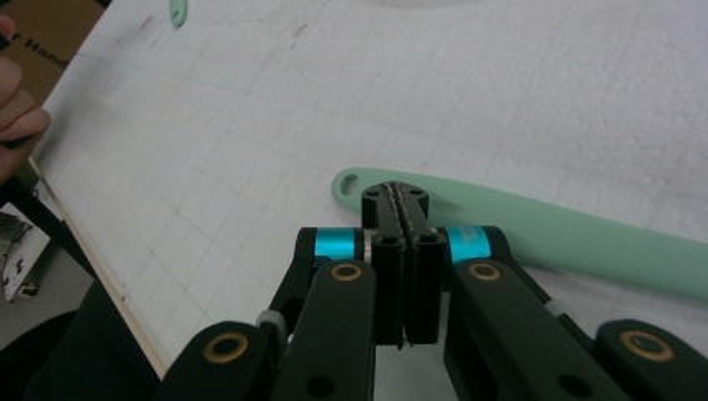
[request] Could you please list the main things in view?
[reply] Gripper, two utensil-like handles, white tabletop, part of a person's hand, brown cardboard
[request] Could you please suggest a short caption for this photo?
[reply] A closed robot gripper reaches over a work surface.
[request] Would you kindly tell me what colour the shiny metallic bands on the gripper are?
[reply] The shiny bands are bright blue.
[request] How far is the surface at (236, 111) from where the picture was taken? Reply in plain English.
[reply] From where the picture was taken, the surface at (236, 111) is about 7.5 inches away.
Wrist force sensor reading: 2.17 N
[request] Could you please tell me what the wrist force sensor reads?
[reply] 2.17 N
